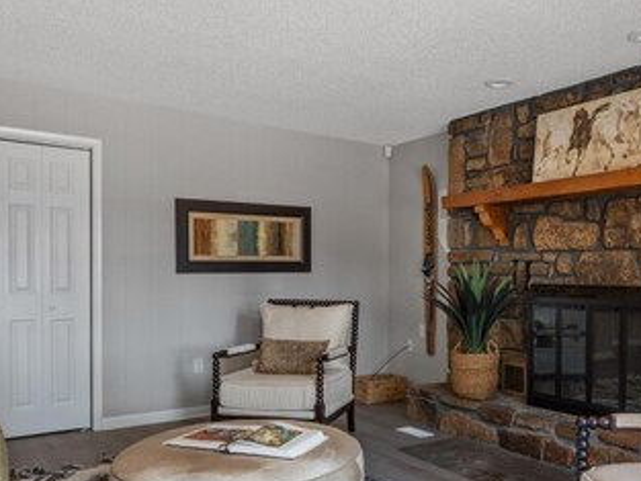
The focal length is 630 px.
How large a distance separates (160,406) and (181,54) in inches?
102

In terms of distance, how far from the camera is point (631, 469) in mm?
1872

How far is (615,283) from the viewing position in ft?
12.0

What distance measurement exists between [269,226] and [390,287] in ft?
4.20

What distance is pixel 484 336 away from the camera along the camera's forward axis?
4.26m

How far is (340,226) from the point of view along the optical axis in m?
5.68

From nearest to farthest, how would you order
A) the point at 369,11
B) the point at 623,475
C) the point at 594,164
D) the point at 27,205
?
the point at 623,475 < the point at 369,11 < the point at 594,164 < the point at 27,205

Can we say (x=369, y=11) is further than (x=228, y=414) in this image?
No

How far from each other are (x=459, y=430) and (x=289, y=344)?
129 centimetres

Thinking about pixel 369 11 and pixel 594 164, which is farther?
pixel 594 164

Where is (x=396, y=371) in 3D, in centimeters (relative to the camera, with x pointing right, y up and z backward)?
(70, -118, -560)

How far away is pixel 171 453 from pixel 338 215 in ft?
11.4

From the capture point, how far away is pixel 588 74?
375 cm

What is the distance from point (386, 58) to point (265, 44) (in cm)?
67

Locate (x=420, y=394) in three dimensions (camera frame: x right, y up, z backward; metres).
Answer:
(0.75, -1.14, -4.58)

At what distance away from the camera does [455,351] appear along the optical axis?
4.25m

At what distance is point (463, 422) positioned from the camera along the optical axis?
4106mm

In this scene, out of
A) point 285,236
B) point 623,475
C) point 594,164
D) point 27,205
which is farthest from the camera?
point 285,236

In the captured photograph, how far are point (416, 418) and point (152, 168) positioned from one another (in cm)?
267

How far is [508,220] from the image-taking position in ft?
14.6

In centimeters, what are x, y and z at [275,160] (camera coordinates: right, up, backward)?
(-34, 64, -538)

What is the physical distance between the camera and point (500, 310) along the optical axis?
4.23 meters

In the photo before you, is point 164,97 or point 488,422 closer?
point 488,422
